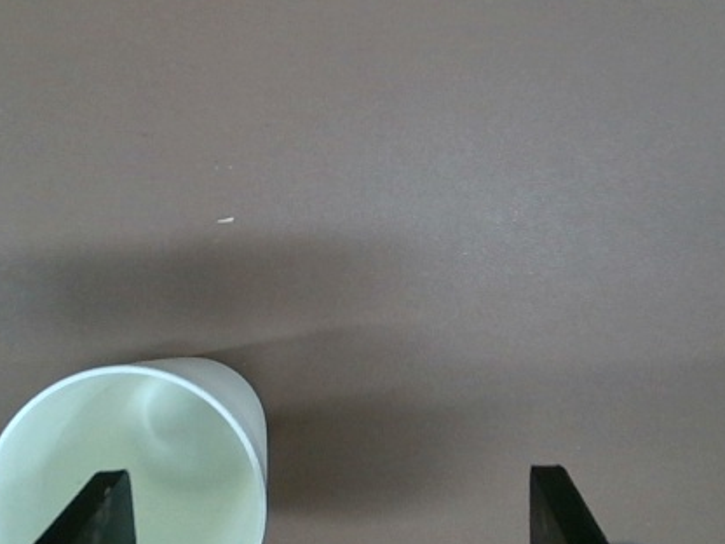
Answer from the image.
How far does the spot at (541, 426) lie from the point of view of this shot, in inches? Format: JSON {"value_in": 10.4}
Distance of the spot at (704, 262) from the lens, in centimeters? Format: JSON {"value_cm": 26.2}
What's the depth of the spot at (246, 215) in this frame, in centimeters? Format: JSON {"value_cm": 26.1}
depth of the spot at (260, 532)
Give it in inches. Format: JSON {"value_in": 7.6}
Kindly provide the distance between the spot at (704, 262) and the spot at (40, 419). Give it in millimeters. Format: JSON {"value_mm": 241}
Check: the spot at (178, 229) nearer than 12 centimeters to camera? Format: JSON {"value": false}
